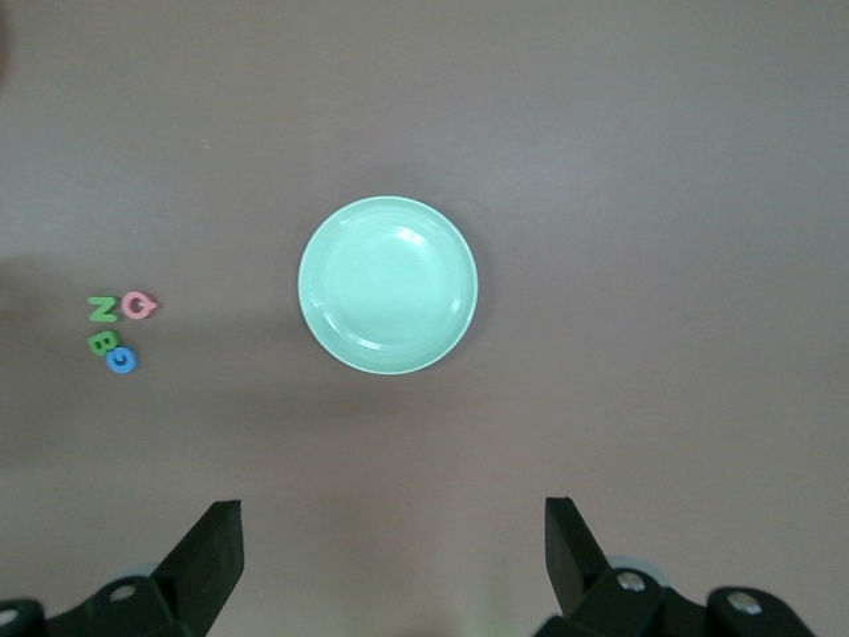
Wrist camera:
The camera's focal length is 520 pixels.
Q1. What's the depth of the mint green plate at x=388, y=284 in this frame? Measure in mm. Answer in JSON.
A1. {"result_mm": 591}

Q2. how far should the hand go to the side and up or down to be in front of the mint green plate
Measure in mm. Answer in JSON. Use signs: + is left and up.
A2. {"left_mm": 31, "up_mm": 51}

